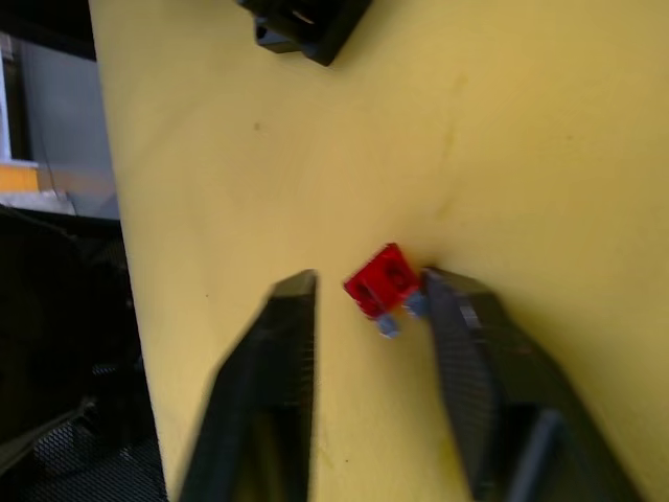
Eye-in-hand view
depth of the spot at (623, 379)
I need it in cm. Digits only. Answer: 7.2
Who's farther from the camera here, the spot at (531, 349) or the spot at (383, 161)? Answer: spot at (383, 161)
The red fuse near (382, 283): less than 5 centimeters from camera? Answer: no
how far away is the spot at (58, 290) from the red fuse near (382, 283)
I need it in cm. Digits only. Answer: 26.1
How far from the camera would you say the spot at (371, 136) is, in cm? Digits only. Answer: 11.1
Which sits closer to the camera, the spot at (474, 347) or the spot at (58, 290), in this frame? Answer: spot at (474, 347)
